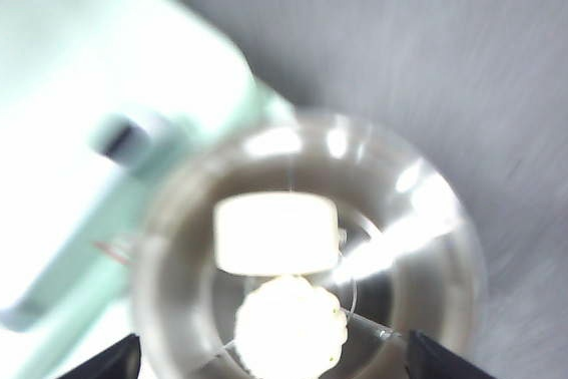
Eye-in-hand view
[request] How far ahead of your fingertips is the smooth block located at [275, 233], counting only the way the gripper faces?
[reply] Something like 0.096 meters.
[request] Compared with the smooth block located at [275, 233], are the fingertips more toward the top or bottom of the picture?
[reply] The fingertips are nearer the bottom of the picture than the smooth block located at [275, 233].
